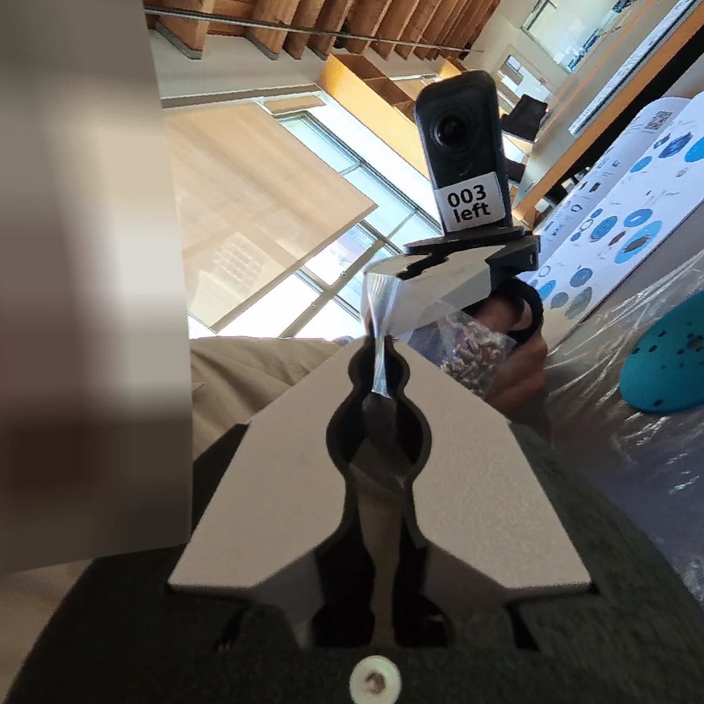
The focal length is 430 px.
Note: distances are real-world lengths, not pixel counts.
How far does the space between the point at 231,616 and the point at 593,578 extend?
0.174ft

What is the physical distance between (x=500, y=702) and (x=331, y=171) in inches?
166.39

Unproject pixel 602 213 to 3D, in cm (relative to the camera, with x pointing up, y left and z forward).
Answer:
(14.1, -26.0, 44.1)

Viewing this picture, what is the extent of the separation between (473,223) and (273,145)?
12.376 ft

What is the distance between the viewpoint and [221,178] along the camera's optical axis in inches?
119.64

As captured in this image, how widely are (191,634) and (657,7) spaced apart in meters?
2.02

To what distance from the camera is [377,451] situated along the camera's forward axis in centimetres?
41.6

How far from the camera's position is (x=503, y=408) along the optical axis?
0.25 metres

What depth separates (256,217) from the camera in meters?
3.00

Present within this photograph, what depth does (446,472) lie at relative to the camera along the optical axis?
80 mm

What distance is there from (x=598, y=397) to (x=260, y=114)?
13.853 feet

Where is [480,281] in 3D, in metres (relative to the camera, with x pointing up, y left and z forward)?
(0.029, -0.055, 0.182)

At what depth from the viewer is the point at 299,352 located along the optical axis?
1.561 feet

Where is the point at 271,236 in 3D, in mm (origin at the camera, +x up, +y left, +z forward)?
(747, 517, 2977)

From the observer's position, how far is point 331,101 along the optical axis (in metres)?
4.88

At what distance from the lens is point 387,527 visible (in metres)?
0.36

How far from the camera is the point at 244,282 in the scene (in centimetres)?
261.1
